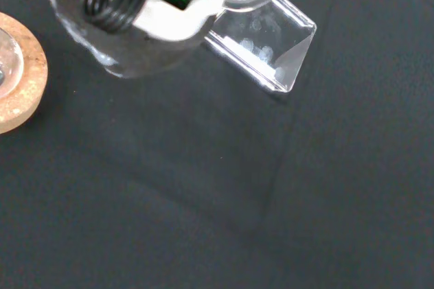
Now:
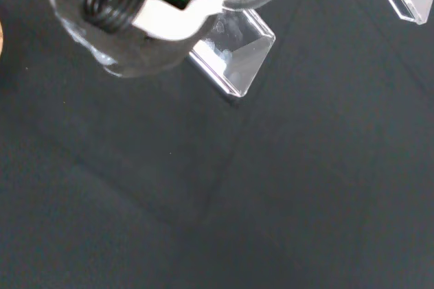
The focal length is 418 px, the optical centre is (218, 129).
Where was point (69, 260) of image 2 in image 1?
[134, 273]
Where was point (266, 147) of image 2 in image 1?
[322, 141]
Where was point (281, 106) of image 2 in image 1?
[332, 96]
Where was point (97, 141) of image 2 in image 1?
[148, 154]
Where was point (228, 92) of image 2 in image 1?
[273, 89]
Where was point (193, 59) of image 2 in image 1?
[232, 60]
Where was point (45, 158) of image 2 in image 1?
[101, 175]
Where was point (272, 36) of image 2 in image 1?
[312, 25]
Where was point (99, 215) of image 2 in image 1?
[159, 226]
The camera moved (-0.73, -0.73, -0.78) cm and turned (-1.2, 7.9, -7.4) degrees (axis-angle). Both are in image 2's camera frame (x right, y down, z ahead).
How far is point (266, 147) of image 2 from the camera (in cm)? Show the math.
Same point in image 1: (322, 141)
Lens distortion: small
Without the rotation = (322, 141) rotated by (1.2, -7.9, 7.4) degrees = (261, 141)
Parallax in y = 141 - 147 = -6 px, too small to triangulate
Estimated depth ≈ 43.6 cm
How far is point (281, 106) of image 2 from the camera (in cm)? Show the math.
Same point in image 1: (332, 96)
Lens distortion: small
Without the rotation = (332, 96) rotated by (1.2, -7.9, 7.4) degrees = (276, 99)
Parallax in y = 99 - 106 = -7 px, too small to triangulate
Estimated depth ≈ 46.0 cm
